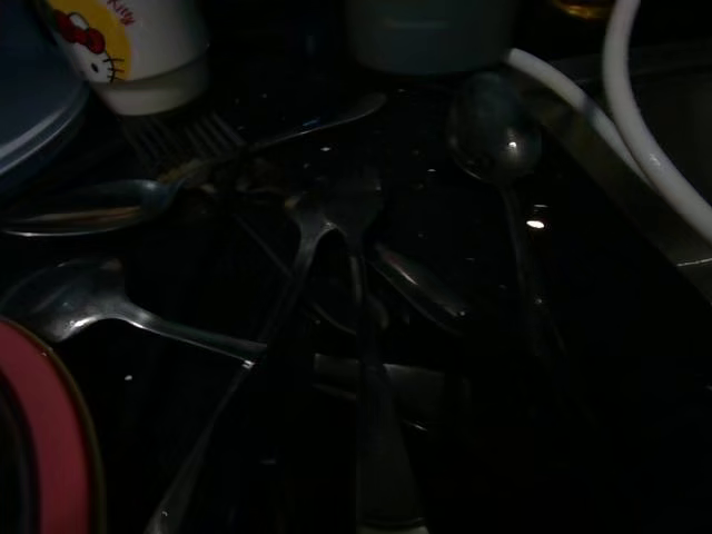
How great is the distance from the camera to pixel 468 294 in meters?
0.148

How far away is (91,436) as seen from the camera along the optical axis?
0.360 feet

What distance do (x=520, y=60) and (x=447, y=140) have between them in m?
0.122

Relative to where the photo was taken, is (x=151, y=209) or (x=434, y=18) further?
(x=434, y=18)

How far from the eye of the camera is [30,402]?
115mm

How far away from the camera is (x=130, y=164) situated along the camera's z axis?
0.222m

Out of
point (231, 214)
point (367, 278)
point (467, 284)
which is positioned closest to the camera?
point (367, 278)

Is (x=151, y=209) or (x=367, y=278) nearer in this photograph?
(x=367, y=278)

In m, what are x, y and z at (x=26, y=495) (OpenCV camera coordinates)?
(-0.073, 0.050, 0.099)

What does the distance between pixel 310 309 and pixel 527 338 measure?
66 millimetres

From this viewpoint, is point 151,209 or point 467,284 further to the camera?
point 151,209

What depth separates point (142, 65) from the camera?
0.774 feet

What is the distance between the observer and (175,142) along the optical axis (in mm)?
232

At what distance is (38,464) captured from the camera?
0.104 meters

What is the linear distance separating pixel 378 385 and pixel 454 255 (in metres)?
0.090

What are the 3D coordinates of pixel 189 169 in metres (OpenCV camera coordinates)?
(-0.080, -0.045, 0.212)

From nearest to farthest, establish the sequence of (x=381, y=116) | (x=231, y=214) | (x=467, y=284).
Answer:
(x=467, y=284)
(x=231, y=214)
(x=381, y=116)

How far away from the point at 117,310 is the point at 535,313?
0.443 feet

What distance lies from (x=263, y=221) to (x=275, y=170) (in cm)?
3.6

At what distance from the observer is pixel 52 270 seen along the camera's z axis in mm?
166

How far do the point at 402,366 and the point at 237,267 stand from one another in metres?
0.087

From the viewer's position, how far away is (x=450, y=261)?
15.8 cm

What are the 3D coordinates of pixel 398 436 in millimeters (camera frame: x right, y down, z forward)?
(6, 26, 70)
